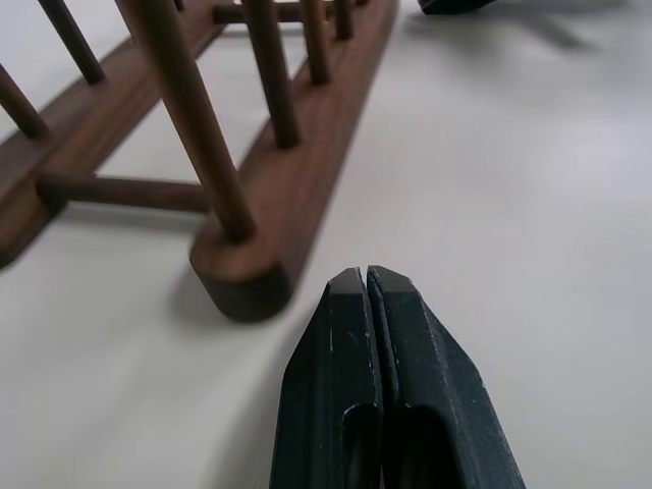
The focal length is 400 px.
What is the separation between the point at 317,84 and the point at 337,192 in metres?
0.050

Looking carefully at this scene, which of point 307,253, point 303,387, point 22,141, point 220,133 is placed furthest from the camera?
point 22,141

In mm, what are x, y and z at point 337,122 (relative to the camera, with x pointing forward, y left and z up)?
(140, -4, 43)

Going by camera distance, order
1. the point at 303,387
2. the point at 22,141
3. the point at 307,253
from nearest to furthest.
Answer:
the point at 303,387 → the point at 307,253 → the point at 22,141

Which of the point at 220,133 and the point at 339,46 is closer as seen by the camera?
the point at 220,133

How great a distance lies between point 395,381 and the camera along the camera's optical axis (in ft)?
0.201

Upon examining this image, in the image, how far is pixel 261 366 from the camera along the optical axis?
0.101 metres

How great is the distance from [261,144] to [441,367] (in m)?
0.098

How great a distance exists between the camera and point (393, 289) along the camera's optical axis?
7.8 cm

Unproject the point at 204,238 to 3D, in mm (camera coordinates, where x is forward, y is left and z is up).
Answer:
(106, 32, 2)

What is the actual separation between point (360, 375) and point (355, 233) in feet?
0.231

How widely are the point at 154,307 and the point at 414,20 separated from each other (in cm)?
20.8

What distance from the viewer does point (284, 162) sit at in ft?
0.412

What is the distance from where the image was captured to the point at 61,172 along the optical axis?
0.493 ft

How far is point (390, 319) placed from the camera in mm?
71

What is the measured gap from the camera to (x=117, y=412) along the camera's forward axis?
97mm

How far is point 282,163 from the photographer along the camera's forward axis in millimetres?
126

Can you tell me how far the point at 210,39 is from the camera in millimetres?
238

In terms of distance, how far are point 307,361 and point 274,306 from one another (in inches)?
1.68

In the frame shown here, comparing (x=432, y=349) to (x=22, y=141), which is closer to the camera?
(x=432, y=349)

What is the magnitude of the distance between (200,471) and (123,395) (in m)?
0.030

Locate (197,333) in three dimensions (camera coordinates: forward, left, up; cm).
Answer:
(10.8, 3.5, -2.4)

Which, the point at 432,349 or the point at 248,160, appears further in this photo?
the point at 248,160
